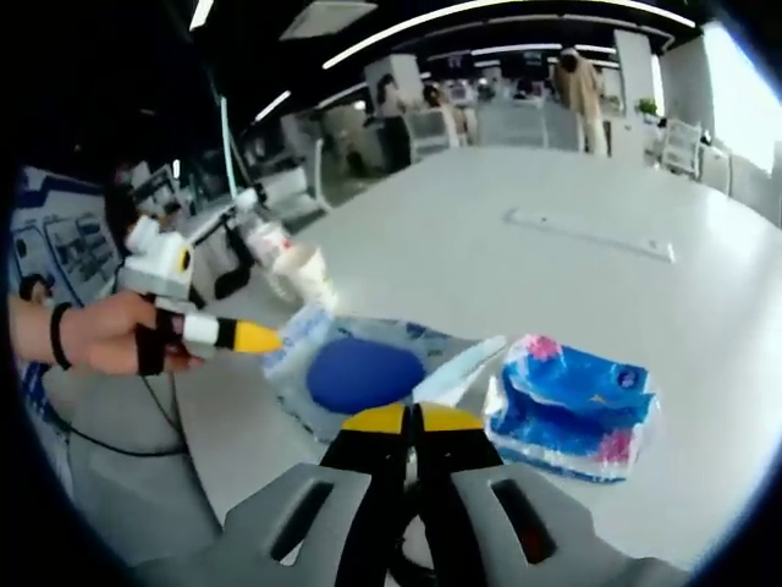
Q1. Suppose a radar at the camera lens pinged once. Would the echo off the cup arrive after the echo off the tissue packet at (568, 410)? Answer in JSON.
A1. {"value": "yes"}

Q2. To guard the tissue packet at (568, 410) against a sideways collision with the cup, on which side of the tissue packet at (568, 410) should a bumper go, right or left? Answer in JSON.
A2. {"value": "left"}

Q3. Suppose a straight sweep across the picture passes the cup and then the tissue packet at (568, 410). Does it end on the left or right side? Answer in JSON.
A3. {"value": "right"}

